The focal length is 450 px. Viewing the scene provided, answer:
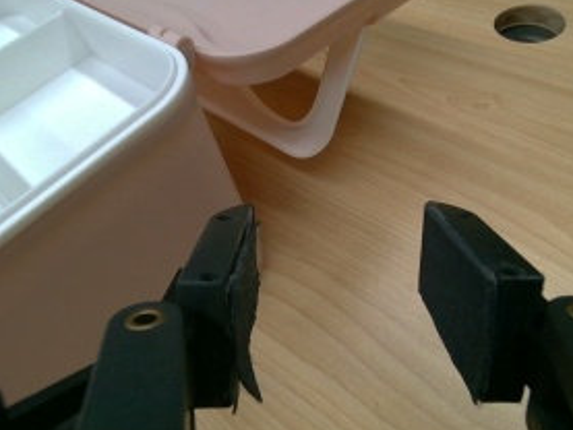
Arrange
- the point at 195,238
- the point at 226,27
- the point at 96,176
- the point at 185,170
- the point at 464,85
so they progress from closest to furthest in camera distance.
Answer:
the point at 96,176
the point at 185,170
the point at 195,238
the point at 226,27
the point at 464,85

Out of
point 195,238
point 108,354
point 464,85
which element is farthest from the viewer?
point 464,85

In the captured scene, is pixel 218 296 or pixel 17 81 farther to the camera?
pixel 17 81

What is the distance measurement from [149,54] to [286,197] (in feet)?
0.430

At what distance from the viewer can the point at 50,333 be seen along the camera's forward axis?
15.8 cm

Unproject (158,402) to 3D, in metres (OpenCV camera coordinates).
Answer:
(-0.015, 0.022, 0.054)

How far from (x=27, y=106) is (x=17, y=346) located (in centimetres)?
11.3

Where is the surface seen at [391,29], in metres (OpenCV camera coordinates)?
(0.087, -0.152, 0.362)

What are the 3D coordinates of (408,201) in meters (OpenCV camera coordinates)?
(0.072, -0.008, 0.262)

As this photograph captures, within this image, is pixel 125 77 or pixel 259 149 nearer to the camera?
pixel 125 77

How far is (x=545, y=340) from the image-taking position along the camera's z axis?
6.7 cm

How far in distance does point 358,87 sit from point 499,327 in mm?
282

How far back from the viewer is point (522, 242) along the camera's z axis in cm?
23.1

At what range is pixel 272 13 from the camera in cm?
24.0

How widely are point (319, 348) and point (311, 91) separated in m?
0.194

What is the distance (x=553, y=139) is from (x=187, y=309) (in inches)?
10.53

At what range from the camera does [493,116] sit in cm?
28.5

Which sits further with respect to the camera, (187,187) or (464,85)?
(464,85)

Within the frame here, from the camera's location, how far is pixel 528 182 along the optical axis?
9.86 inches

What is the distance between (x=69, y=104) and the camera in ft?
0.668

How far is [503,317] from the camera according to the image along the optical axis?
7.0cm

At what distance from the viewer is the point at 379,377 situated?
0.687 ft

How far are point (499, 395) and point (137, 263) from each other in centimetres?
13.7
